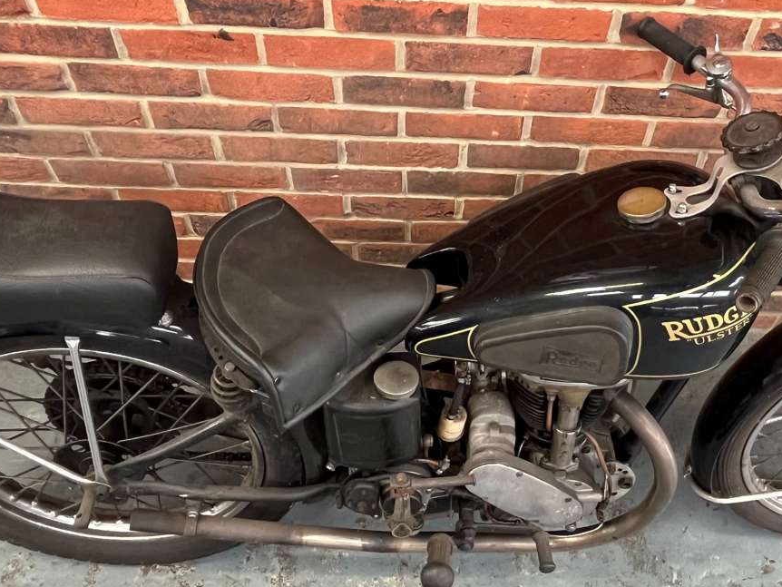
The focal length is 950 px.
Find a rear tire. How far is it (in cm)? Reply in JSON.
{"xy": [46, 531], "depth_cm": 170.1}
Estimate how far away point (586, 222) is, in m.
1.346
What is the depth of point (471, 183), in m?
1.755
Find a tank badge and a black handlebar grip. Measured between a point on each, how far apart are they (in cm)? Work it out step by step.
Tank badge: pixel (707, 326), depth ~ 130.6 cm
Black handlebar grip: pixel (769, 269), depth ~ 122.1 cm
Difference in the image plane ~ 9.5 cm
Depth difference = 130.6 - 122.1 = 8.5 cm
Straight-line distance = sqrt(difference in the image plane**2 + depth difference**2) = sqrt(9.5**2 + 8.5**2) = 12.7 cm
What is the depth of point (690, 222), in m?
1.313
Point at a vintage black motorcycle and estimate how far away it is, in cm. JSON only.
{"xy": [474, 366], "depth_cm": 142.5}
